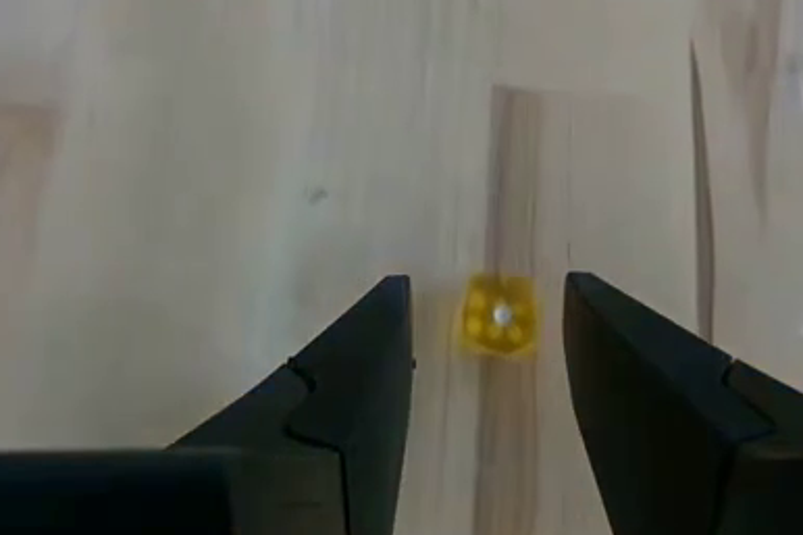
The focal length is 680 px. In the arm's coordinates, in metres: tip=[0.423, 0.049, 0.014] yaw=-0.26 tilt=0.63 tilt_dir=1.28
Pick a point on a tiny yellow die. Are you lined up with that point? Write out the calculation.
Tiny yellow die: pixel (498, 317)
Spot straight below the gripper: (492, 328)
Error right in the image ≈ 0.002 m
Error up in the image ≈ 0.001 m
Image right, in the arm's axes = (cos(yaw), sin(yaw)) = (cos(-0.26), sin(-0.26)) = (0.966, -0.257)
Image up, in the arm's axes = (-sin(yaw), cos(yaw)) = (0.257, 0.966)
Move = error right × image right + error up × image up = 0.002 × (0.966, -0.257) + 0.001 × (0.257, 0.966) = (0.002, 0.000) m
New position = tip + move = (0.423, 0.049) + (0.002, 0.000) = (0.425, 0.049) m
Distance to move = √(0.002² + 0.000²) = 0.002 m
Lined up (within 0.02 m)? 0.002 < 0.02, so yes
